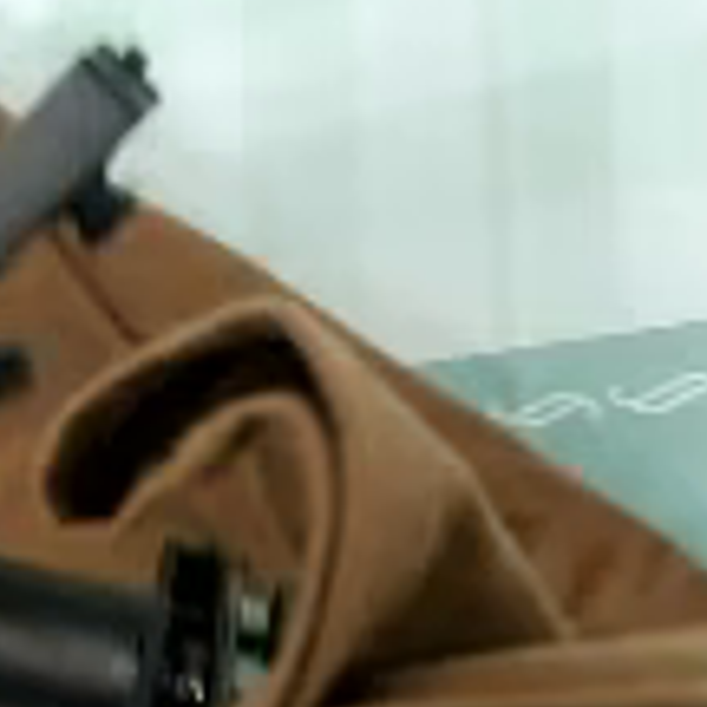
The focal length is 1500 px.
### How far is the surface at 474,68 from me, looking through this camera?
About 47.7 cm.

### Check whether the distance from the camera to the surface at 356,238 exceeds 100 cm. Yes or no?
No.

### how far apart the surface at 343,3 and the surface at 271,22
About 2.6 cm.

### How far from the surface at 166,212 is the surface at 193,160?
About 2.0 cm.

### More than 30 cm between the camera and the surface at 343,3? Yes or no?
Yes.

